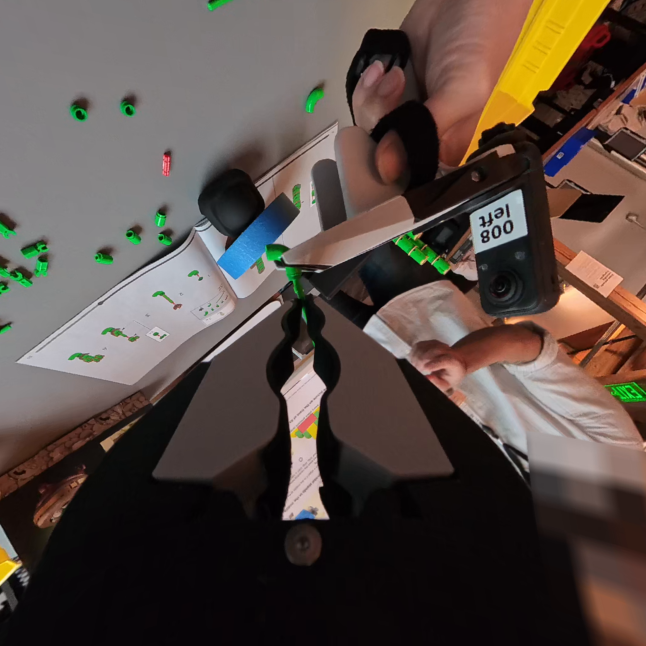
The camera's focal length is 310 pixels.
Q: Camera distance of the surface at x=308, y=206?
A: Approximately 42.6 cm
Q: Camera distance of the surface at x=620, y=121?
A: Approximately 301.6 cm
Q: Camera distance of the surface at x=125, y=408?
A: Approximately 42.7 cm
